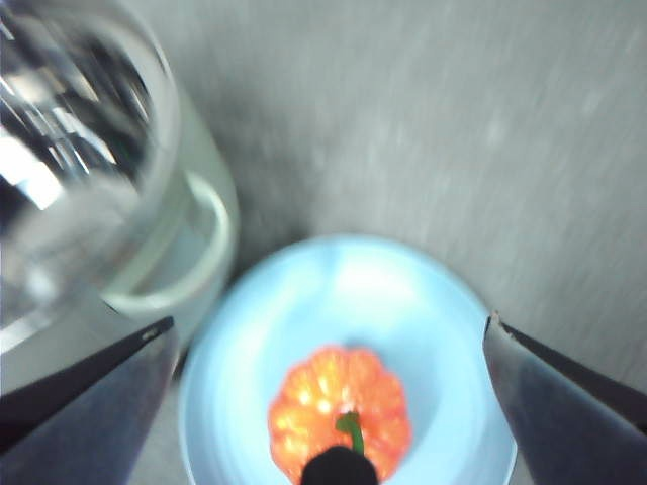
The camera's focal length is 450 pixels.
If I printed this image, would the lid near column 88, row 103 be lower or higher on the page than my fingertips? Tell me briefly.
In the image, the lid near column 88, row 103 appears higher than the fingertips.

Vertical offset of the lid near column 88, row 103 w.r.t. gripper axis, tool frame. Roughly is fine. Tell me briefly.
Around 5 cm up, I think.

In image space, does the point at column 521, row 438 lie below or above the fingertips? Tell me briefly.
The point at column 521, row 438 appears below the fingertips in the picture.

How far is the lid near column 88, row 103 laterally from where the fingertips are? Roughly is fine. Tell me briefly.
About 17 cm to the left, I think.

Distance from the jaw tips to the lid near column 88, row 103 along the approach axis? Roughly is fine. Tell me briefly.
The lid near column 88, row 103: 22 cm.

